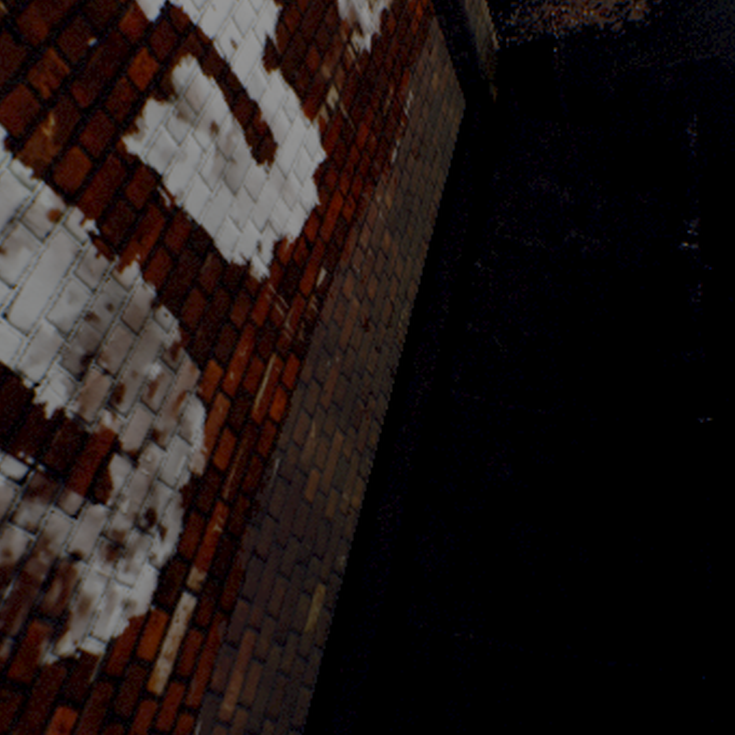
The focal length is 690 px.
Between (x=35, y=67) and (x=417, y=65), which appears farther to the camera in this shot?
(x=417, y=65)

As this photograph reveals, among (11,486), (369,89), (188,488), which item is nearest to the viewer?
(11,486)

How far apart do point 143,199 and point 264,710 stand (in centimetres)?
179

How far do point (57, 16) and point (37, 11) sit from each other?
2.4 inches

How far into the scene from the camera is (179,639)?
2101 millimetres

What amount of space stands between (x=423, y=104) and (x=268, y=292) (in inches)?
83.9

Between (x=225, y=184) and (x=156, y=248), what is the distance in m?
0.45

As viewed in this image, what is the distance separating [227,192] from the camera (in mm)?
2472

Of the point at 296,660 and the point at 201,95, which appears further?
the point at 296,660

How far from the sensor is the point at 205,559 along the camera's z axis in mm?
2231

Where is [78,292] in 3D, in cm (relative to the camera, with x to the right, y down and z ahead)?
(-76, -19, 188)

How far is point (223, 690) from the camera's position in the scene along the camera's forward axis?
225 centimetres

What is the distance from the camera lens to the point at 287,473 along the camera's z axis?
2676 millimetres

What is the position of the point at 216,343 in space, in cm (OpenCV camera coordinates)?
(-51, -7, 236)

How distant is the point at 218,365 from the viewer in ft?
7.75

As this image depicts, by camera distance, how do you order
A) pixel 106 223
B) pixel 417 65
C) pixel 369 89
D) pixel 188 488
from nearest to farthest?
pixel 106 223 < pixel 188 488 < pixel 369 89 < pixel 417 65

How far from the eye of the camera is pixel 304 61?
3.00m

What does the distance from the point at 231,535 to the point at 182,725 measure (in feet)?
1.95

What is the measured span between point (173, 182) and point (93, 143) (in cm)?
30

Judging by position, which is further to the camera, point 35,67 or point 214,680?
point 214,680

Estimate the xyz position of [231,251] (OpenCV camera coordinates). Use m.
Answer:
(-0.47, -0.40, 2.47)

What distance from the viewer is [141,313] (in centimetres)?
207

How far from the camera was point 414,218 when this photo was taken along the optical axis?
397 cm
